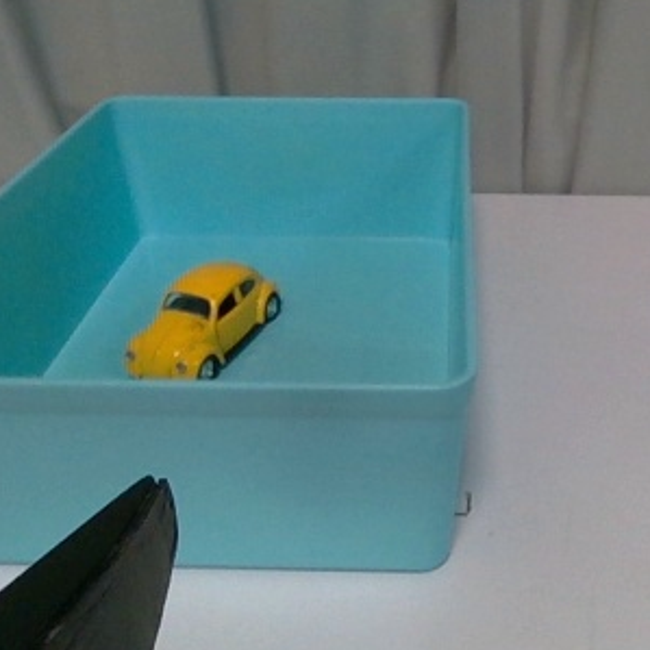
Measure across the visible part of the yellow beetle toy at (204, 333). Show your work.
True span ≈ 4.6 cm
Opposite edges: (166, 296), (229, 356)
Span in the image = √((229 - 166)² + (356 - 296)²) = 87 px
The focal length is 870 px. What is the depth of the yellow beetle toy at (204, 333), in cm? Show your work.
Distance from the camera = focal length × true span / span in the image = 870 × 4.6 / 87 = 46.0 cm
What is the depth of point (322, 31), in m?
0.60
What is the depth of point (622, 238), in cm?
66.3
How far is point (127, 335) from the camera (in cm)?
51.8
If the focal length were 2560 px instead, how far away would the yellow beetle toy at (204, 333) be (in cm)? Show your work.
Distance from the camera = focal length × true span / span in the image = 2560 × 4.6 / 87 = 135.4 cm
